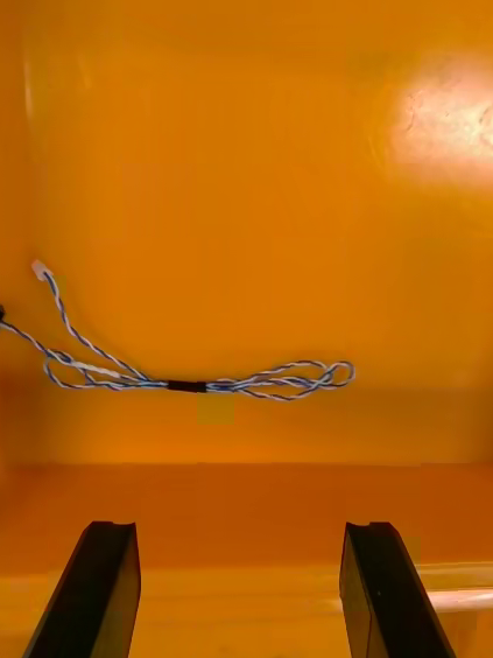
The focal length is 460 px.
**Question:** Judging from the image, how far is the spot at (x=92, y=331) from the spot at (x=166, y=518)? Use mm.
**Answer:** 94 mm

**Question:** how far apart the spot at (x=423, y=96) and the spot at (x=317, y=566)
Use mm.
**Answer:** 212 mm

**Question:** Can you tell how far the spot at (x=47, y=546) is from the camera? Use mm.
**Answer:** 196 mm

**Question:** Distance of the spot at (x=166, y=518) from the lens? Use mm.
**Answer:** 217 mm

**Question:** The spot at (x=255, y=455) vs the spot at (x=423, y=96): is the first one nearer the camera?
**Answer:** No

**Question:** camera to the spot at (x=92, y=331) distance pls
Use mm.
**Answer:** 217 mm

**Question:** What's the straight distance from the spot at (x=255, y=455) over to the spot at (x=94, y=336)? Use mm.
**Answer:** 106 mm

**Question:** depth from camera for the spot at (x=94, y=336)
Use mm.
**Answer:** 217 mm

